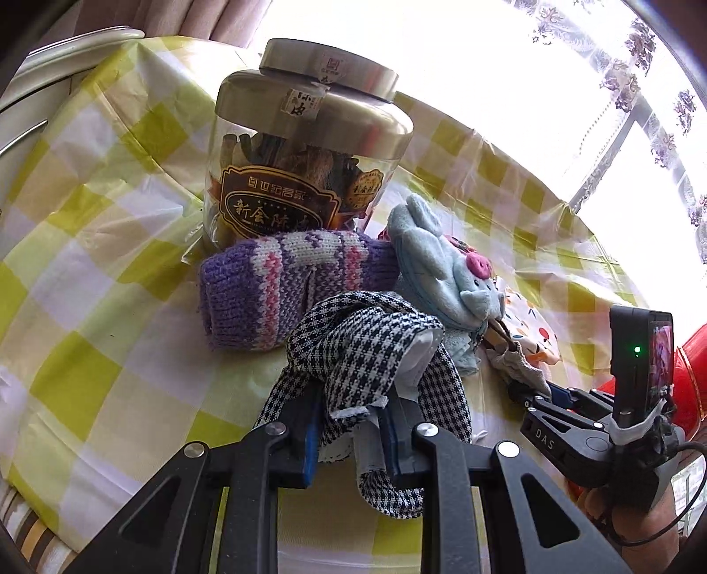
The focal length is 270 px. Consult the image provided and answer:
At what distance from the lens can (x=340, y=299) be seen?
0.371 feet

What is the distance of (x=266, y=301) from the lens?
12.9cm

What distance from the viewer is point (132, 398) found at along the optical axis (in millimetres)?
111

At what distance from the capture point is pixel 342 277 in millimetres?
152

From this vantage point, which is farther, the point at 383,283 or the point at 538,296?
the point at 538,296

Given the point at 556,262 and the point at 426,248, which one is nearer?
the point at 426,248

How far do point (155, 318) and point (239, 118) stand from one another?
0.132 m

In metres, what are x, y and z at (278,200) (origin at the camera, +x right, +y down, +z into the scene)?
(-0.039, -0.058, 0.141)

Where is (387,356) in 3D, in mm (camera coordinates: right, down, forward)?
(13, 17, 86)

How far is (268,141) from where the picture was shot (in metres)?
0.118

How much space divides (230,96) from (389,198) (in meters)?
0.299

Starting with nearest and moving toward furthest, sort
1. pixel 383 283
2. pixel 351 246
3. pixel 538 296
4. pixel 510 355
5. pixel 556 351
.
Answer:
pixel 351 246
pixel 383 283
pixel 510 355
pixel 556 351
pixel 538 296

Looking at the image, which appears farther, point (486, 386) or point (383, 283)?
point (486, 386)

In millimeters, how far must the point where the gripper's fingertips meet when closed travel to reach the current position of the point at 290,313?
45

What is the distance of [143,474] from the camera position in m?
0.088

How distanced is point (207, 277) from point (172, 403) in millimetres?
75

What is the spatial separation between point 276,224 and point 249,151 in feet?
0.155

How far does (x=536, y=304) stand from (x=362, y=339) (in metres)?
0.412

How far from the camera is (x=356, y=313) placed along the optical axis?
107 mm

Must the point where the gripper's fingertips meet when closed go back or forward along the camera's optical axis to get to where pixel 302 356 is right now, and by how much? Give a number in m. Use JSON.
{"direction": "back", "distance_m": 0.024}

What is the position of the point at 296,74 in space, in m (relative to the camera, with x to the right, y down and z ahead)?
(-0.028, -0.122, 0.104)

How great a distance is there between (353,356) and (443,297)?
0.331ft

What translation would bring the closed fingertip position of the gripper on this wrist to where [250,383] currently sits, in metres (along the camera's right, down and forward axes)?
(-0.057, 0.011, 0.017)

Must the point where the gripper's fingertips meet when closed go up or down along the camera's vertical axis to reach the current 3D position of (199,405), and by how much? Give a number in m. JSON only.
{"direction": "down", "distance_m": 0.021}

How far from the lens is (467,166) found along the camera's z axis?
0.404 meters

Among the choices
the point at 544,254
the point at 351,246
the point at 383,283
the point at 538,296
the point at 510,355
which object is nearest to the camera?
the point at 351,246

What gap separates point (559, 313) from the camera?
14.39 inches
